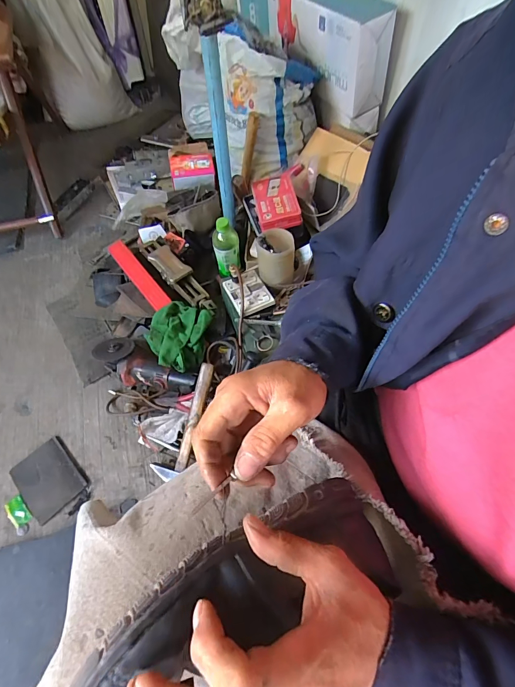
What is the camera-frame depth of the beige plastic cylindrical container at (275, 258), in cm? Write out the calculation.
Edge pixels: (276, 228), (276, 288)
Physical span parallel to the image plane: about 13.7 cm
Apparent span = 288 - 228 = 60 px
Focal length: about 350 px
Depth = focal length * physical span / apparent span = 350 * 13.7 / 60 = 79.9 cm
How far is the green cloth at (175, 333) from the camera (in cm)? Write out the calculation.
Edge pixels: (185, 303), (166, 367)
Physical span parallel to the image plane: about 16.1 cm
Apparent span = sqrt((185 - 166)^2 + (367 - 303)^2) = 67 px
Depth = focal length * physical span / apparent span = 350 * 16.1 / 67 = 84.1 cm
